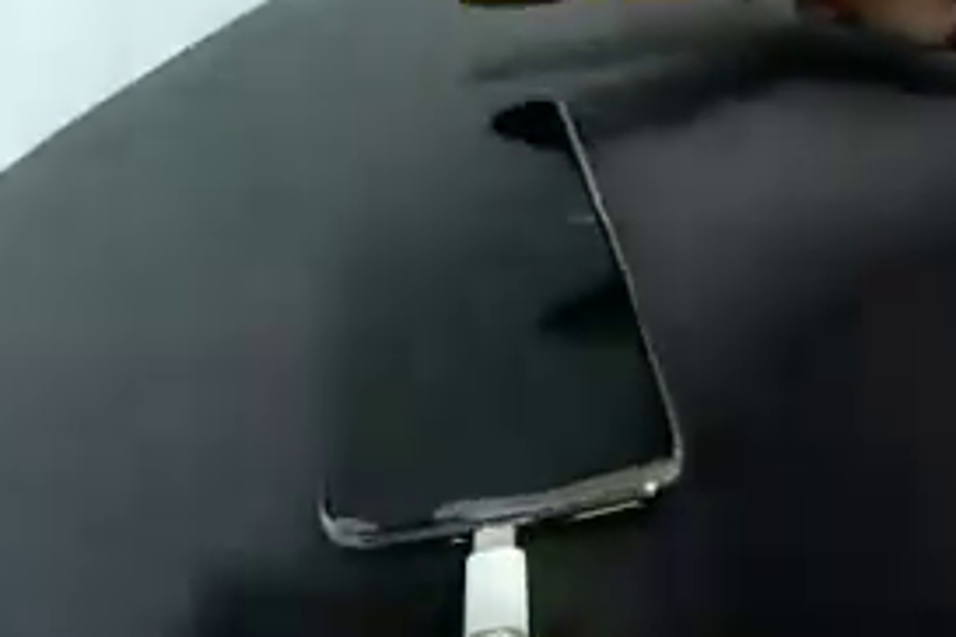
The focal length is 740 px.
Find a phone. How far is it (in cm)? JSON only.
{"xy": [495, 386], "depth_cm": 17.2}
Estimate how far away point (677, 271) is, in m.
0.192
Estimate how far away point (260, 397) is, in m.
0.187
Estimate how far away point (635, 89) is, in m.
0.274
